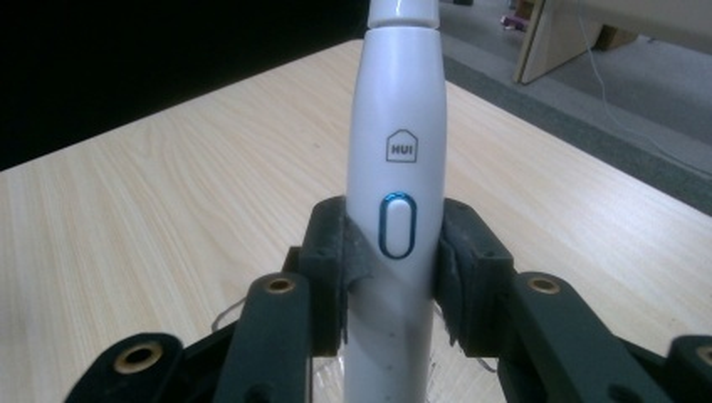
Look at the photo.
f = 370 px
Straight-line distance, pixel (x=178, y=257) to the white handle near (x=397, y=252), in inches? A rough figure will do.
Roughly 11 inches.
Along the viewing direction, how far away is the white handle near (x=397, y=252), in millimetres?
Roughly 86 millimetres.
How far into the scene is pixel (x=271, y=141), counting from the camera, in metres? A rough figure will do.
Roughly 0.41 metres.
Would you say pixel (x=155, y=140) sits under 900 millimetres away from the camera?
Yep.
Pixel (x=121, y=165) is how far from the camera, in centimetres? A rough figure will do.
Roughly 39 centimetres.
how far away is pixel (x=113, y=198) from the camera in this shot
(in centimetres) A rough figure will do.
Roughly 36 centimetres.
